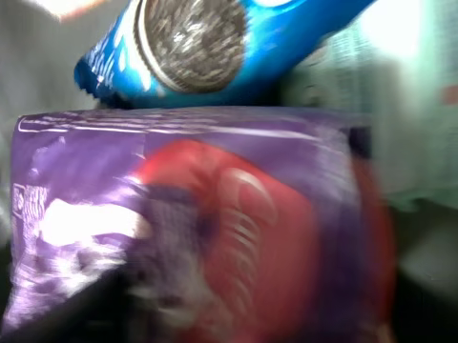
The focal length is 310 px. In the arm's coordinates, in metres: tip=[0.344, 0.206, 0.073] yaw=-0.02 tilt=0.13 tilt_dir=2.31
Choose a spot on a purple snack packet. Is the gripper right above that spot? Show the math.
Purple snack packet: at (202, 198)
Spot straight below the gripper: (260, 208)
Error right in the picture ≈ -0.010 m
Error up in the picture ≈ 0.035 m
Picture right, in the arm's axes = (cos(yaw), sin(yaw)) = (cos(-0.02), sin(-0.02)) = (1.000, -0.020)
Picture up, in the arm's axes = (-sin(yaw), cos(yaw)) = (0.020, 1.000)
Move = error right * picture right + error up * picture up = -0.010 * (1.000, -0.020) + 0.035 * (0.020, 1.000) = (-0.009, 0.035) m
Goal = tip + move = (0.344, 0.206) + (-0.009, 0.035) = (0.335, 0.241) m
Length of the move = sqrt((-0.009)^2 + 0.035^2) = 0.036 m
Lined up (within 0.02 m)? 0.036 >= 0.02, so no
